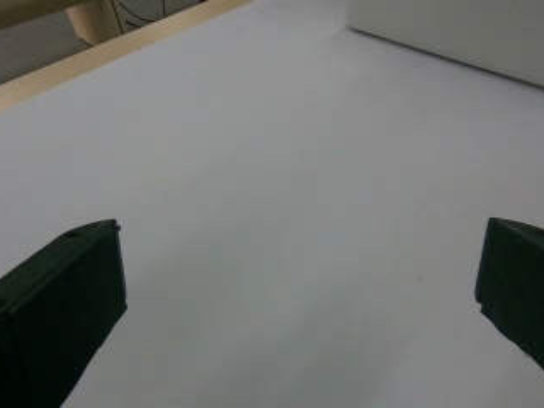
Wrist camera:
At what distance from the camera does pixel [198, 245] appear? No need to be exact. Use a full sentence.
The camera is separated from pixel [198, 245] by 22 cm.
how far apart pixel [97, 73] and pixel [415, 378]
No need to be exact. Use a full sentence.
The actual distance between pixel [97, 73] and pixel [415, 378] is close to 37 cm.
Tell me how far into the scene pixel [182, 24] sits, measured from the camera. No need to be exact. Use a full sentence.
Along the camera's viewing axis, pixel [182, 24] is 47 cm out.
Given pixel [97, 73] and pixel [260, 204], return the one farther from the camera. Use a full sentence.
Looking at pixel [97, 73] and pixel [260, 204], the one further back is pixel [97, 73].
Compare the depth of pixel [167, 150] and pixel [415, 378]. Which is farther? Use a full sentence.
In terms of distance to the camera, between pixel [167, 150] and pixel [415, 378] the larger belongs to pixel [167, 150].
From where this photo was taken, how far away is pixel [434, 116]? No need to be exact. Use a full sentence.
In camera coordinates, pixel [434, 116] has a depth of 30 cm.
